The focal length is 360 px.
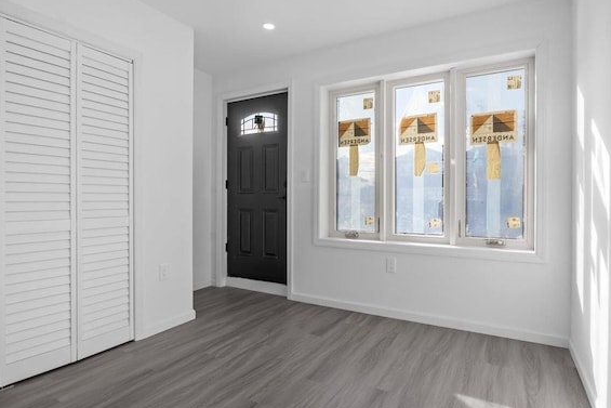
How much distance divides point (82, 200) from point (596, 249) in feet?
9.86

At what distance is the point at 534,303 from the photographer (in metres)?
2.59

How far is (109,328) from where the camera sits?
103 inches

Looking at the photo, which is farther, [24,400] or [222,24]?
[222,24]

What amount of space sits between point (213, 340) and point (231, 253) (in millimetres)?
1725

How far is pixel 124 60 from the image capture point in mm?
2707

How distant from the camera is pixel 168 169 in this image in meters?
3.03

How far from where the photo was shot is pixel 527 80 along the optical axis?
2756mm

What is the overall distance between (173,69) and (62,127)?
41.8 inches

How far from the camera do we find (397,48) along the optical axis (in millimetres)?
3177

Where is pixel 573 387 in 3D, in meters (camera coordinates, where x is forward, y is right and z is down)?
(1.96, 1.49, 1.02)

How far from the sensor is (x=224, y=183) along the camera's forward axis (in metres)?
4.43

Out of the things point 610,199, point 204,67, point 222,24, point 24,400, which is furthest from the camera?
point 204,67

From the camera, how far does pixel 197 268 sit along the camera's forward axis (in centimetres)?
429

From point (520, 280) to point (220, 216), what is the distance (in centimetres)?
321

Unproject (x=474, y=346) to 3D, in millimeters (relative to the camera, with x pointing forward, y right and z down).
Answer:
(2543, 1200, 1014)

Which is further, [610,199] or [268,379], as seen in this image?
[268,379]

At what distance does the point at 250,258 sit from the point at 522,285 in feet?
9.06

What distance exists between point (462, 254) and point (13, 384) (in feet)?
10.0

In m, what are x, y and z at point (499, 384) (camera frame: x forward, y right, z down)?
(2.02, 1.10, 1.02)

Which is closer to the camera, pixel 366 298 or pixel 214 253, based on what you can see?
pixel 366 298

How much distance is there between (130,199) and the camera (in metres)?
2.75

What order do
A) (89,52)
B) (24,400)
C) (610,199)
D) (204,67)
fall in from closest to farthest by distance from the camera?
(610,199) < (24,400) < (89,52) < (204,67)
